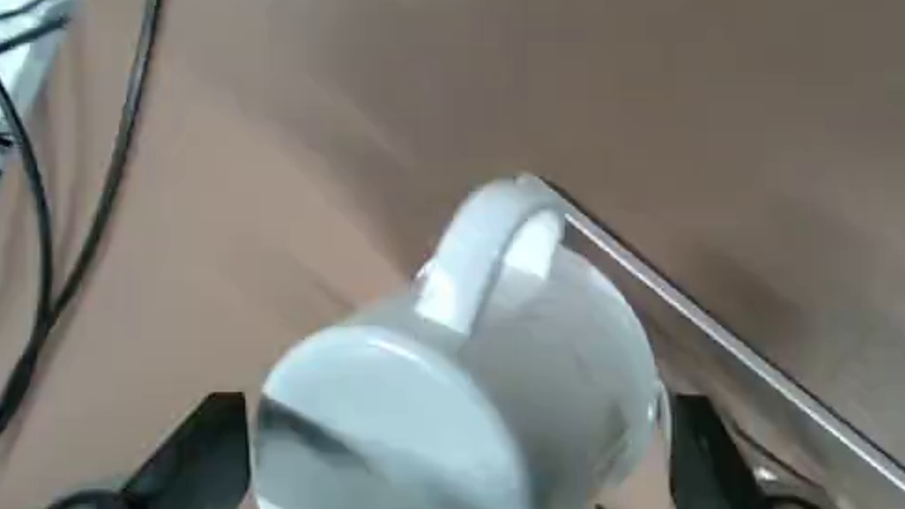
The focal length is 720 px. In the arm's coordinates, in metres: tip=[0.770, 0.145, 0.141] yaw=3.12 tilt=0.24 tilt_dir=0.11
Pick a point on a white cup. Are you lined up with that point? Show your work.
White cup: pixel (461, 415)
Where the gripper would land: (463, 405)
Offset right in the picture: about 0.006 m
Offset up in the picture: about 0.007 m
Picture right, in the arm's axes = (cos(yaw), sin(yaw)) = (cos(3.12), sin(3.12)) = (-1.000, 0.022)
Picture up, in the arm's axes = (-sin(yaw), cos(yaw)) = (-0.022, -1.000)
Move = offset right * picture right + offset up * picture up = 0.006 * (-1.000, 0.022) + 0.007 * (-0.022, -1.000) = (-0.006, -0.007) m
New position = tip + move = (0.770, 0.145) + (-0.006, -0.007) = (0.764, 0.138) m
Distance to move = sqrt((-0.006)^2 + (-0.007)^2) = 0.009 m
Lined up (within 0.02 m)? 0.009 < 0.02, so yes
